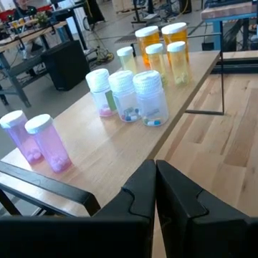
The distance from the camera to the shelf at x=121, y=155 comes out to 25 cm.
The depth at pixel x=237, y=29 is 205 cm.
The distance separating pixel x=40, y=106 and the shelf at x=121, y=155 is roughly 297 cm.
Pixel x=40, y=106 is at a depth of 299 cm.
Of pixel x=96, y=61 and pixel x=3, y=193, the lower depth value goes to pixel x=3, y=193.
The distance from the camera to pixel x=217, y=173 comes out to 38 cm.
